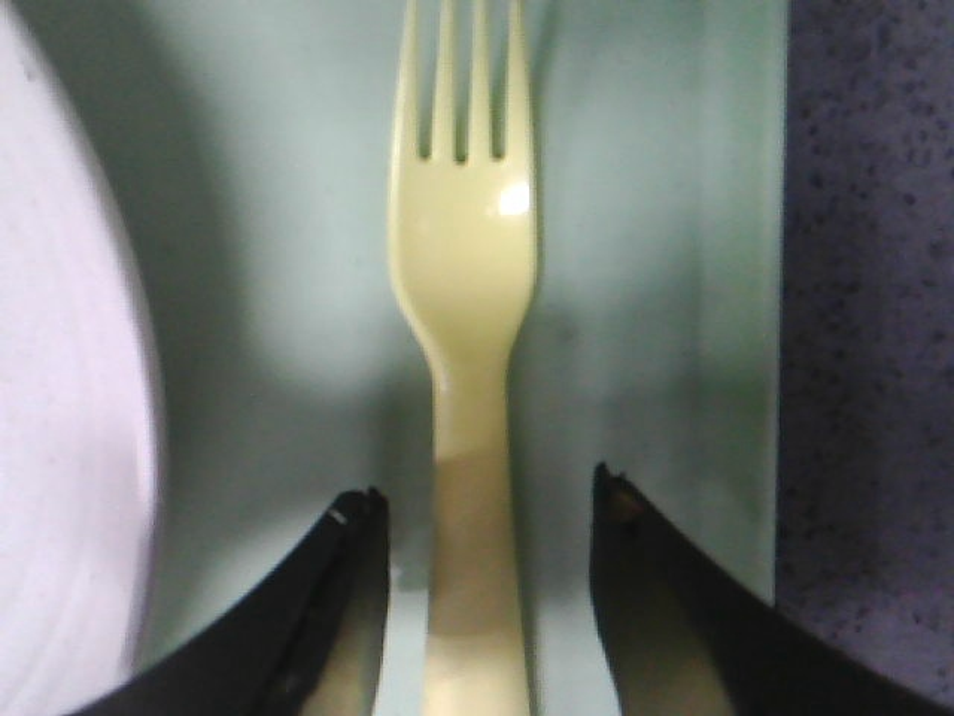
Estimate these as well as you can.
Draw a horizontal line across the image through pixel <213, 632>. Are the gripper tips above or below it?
above

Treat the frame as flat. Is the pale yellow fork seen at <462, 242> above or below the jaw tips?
above

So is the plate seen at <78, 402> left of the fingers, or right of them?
left

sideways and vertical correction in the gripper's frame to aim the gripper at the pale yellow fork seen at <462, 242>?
0.5 centimeters left, 4.3 centimeters up

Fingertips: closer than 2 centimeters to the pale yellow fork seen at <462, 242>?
no

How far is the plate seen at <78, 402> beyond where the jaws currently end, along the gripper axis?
approx. 1.5 centimeters

